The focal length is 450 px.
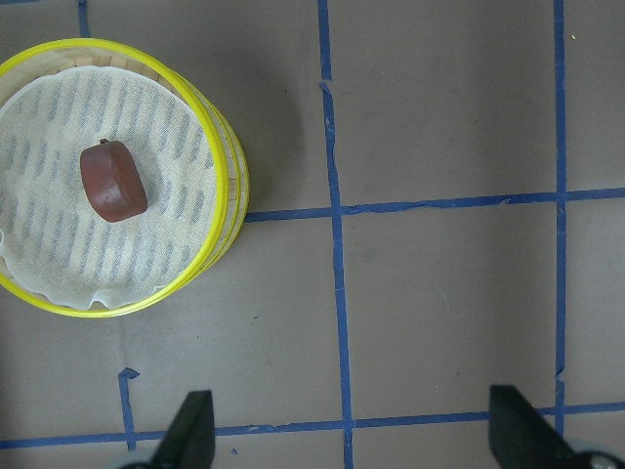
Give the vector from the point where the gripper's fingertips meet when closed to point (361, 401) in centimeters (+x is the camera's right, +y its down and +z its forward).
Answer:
(4.0, 12.6, 34.2)

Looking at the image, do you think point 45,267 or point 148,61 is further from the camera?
point 45,267

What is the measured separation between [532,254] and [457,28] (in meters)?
0.245

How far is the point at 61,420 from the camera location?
511 millimetres

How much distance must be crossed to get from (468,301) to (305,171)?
222 mm

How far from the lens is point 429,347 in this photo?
1.620 ft

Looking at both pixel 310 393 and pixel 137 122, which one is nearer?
pixel 137 122

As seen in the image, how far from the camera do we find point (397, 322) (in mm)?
491

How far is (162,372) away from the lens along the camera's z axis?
19.76 inches

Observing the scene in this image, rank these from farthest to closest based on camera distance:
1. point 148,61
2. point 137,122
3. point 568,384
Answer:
point 568,384 > point 137,122 > point 148,61

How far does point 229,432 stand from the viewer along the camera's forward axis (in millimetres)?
509

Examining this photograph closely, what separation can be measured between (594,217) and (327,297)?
0.292 meters

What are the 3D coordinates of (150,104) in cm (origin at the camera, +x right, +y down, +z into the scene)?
(-13.6, -10.9, 37.9)

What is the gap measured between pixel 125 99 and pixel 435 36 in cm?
30.1

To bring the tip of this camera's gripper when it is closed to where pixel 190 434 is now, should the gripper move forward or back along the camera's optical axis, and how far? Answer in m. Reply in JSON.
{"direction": "back", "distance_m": 0.041}

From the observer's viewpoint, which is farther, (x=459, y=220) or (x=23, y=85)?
(x=459, y=220)

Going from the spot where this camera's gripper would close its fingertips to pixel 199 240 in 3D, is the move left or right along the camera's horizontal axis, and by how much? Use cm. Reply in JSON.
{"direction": "left", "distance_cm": 11.1}

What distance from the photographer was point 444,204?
475 mm

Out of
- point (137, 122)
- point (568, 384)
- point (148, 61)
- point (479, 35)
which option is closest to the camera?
point (148, 61)

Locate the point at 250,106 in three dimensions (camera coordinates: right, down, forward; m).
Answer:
(-0.065, -0.130, 0.464)

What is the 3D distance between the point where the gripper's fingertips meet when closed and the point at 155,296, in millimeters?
247

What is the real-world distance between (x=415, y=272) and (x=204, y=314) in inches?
9.11

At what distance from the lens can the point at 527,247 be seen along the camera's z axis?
1.572ft

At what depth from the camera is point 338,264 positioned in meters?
0.484

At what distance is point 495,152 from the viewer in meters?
0.468

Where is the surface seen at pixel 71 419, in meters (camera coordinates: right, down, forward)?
(-0.274, 0.209, 0.510)

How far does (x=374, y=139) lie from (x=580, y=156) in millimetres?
213
